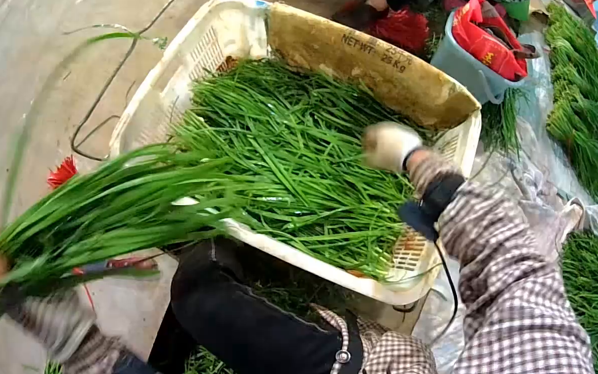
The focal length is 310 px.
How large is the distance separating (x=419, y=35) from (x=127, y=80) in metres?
1.073

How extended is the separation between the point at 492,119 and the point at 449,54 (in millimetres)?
351

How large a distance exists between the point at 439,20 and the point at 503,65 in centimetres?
47.8

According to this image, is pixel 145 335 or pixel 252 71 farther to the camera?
pixel 252 71

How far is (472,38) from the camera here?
0.687m

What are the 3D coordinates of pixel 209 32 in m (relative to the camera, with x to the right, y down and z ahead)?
(-0.223, -0.378, 0.668)

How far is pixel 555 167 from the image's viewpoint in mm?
956

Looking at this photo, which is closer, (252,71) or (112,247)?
(112,247)

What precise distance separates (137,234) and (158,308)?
1.120 feet

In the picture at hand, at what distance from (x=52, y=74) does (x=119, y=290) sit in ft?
3.620

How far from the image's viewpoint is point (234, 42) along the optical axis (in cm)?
76.9

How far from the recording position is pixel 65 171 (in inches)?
21.23

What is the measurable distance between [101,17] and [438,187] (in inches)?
58.94

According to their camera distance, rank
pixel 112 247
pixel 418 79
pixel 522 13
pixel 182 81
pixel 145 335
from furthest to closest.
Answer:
pixel 522 13, pixel 182 81, pixel 418 79, pixel 145 335, pixel 112 247

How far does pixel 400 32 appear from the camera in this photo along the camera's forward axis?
0.983 meters

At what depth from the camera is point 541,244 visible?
0.892 meters

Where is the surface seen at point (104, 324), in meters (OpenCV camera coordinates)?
(-0.421, 0.284, 0.515)

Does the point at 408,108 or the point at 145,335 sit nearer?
the point at 145,335

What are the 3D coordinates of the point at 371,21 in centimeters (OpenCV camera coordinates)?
(25.6, -61.4, 100.4)

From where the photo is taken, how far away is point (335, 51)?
25.34 inches

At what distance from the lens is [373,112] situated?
75.3 centimetres

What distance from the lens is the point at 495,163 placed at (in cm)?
95.0

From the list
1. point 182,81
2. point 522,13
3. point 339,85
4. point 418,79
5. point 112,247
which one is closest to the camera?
point 112,247
